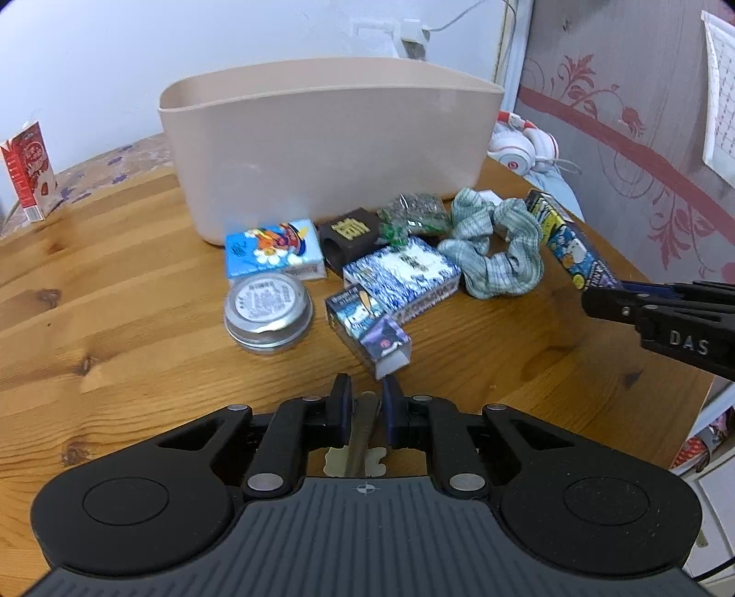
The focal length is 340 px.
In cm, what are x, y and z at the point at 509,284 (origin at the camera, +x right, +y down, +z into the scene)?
(9.7, -1.0, 21.6)

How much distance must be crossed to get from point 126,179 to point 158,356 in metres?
0.320

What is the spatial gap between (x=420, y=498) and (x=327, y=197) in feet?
0.733

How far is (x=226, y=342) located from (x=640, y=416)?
281 millimetres

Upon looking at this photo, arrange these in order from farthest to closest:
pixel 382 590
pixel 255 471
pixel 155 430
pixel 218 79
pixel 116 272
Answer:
pixel 218 79, pixel 116 272, pixel 155 430, pixel 255 471, pixel 382 590

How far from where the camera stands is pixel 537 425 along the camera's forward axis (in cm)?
8.0

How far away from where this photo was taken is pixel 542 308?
233 mm

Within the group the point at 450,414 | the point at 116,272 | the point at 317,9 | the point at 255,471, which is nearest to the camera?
the point at 255,471

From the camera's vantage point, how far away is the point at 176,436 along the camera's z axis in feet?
0.244

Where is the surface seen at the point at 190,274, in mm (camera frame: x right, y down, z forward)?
(-131, -19, 233)

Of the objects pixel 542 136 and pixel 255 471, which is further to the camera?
pixel 542 136

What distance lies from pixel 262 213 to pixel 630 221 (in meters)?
0.677

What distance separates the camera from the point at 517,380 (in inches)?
7.49

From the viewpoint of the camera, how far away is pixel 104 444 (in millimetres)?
138

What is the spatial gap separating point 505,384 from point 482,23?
793mm

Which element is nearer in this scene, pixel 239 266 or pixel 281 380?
pixel 281 380

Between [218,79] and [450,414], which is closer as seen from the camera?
[450,414]

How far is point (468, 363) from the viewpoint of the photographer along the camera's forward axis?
19.7 cm

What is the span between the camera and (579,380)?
191 mm

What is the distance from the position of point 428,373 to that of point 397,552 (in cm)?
15.2

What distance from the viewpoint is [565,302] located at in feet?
0.785

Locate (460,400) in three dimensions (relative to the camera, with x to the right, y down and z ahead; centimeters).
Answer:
(5.3, 5.6, 18.0)

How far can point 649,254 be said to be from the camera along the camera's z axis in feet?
1.636
